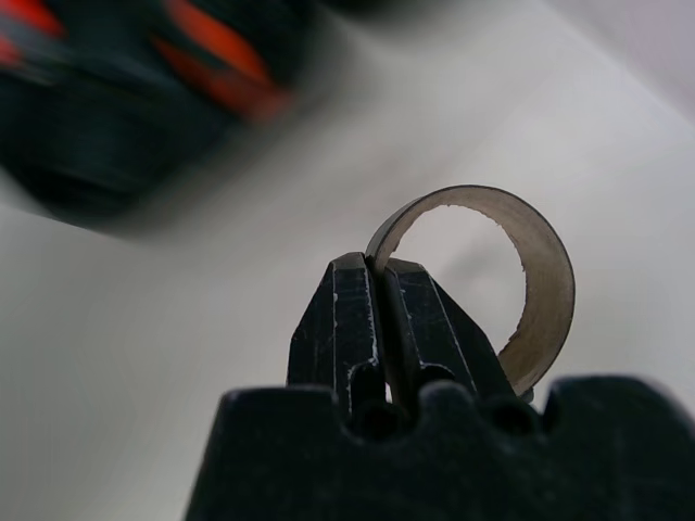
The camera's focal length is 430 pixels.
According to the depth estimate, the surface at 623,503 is five centimetres from the camera.
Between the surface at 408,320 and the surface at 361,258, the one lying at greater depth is the surface at 361,258.
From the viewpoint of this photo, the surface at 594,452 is five centimetres away.
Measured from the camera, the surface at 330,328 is seven centimetres away.
